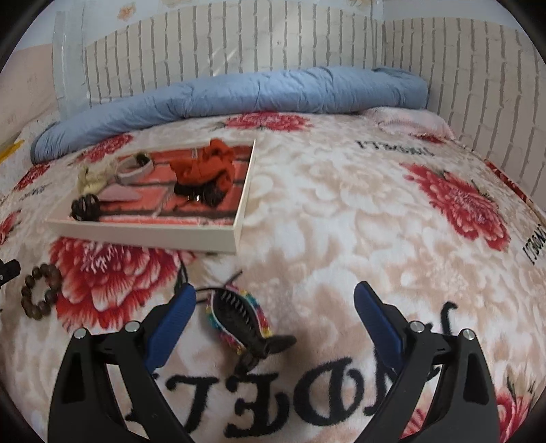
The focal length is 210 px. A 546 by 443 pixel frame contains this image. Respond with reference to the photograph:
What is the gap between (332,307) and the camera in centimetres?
15.4

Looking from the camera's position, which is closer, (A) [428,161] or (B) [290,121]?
(A) [428,161]

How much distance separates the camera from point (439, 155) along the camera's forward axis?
474 mm

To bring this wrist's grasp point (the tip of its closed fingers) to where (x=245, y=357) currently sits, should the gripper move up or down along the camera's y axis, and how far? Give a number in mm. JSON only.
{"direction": "down", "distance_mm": 48}

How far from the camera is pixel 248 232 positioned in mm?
228

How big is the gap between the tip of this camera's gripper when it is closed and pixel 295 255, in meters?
0.072

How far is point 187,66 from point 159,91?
0.388 metres

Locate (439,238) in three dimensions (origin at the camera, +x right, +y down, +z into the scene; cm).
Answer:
(21.5, 2.0, 21.1)

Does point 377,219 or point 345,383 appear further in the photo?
point 377,219

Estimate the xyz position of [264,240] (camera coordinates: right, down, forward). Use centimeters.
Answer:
(-0.9, 1.7, 21.8)

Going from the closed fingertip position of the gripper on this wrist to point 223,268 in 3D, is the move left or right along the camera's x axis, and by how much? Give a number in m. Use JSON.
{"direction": "left", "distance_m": 0.049}

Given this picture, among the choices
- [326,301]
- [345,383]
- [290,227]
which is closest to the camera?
[345,383]

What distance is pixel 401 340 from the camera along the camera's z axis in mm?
62

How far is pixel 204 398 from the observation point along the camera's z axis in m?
0.100

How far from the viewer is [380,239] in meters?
0.211

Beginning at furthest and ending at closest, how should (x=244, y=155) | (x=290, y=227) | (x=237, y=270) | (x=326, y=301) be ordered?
(x=244, y=155), (x=290, y=227), (x=237, y=270), (x=326, y=301)

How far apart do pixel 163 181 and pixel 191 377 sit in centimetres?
29.5

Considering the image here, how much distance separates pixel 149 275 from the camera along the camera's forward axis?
18.1 centimetres

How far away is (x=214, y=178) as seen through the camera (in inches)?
9.99

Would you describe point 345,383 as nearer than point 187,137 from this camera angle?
Yes

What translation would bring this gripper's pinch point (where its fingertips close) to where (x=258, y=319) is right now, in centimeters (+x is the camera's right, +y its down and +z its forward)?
(-1.1, 2.9, 0.3)

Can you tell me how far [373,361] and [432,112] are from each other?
0.994 m

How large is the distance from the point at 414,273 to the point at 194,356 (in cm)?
21.5

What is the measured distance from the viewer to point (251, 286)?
0.178 meters

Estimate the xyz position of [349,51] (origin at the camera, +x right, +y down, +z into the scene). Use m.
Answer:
(0.444, -1.013, 0.867)

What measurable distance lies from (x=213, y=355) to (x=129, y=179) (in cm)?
32.4

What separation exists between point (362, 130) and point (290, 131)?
251 mm
